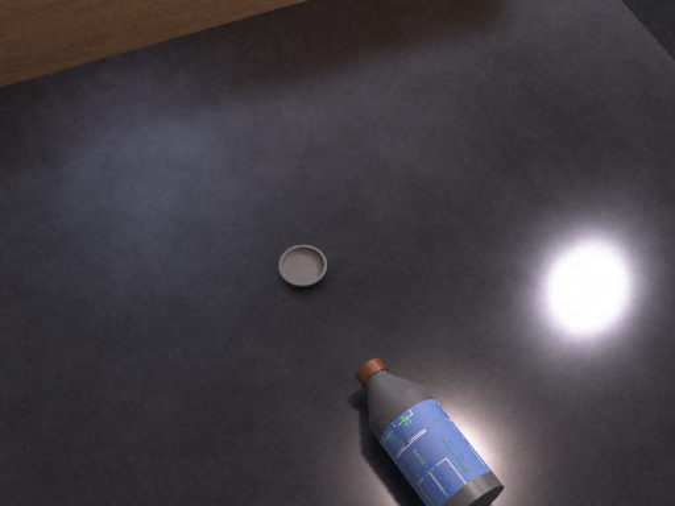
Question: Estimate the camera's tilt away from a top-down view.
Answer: Approximately 34 degrees

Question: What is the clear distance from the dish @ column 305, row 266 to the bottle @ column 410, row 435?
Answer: Approximately 0.12 metres

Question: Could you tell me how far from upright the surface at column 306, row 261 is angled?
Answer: Approximately 89 degrees

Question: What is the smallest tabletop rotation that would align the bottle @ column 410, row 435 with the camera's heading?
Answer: Approximately 33 degrees

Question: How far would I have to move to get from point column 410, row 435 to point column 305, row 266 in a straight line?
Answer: Approximately 0.25 metres

